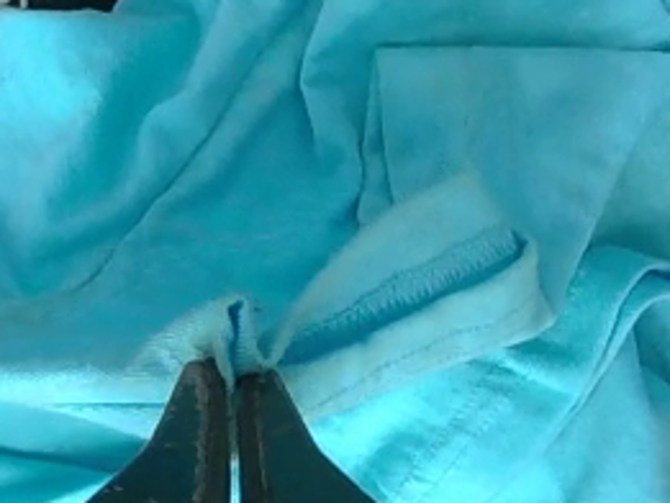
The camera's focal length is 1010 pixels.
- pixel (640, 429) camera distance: 235 millimeters.
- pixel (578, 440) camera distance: 241 millimeters.
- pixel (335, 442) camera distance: 260 millimeters.
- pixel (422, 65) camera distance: 216 millimeters.
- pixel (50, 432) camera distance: 285 millimeters.
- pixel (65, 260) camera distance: 243 millimeters.
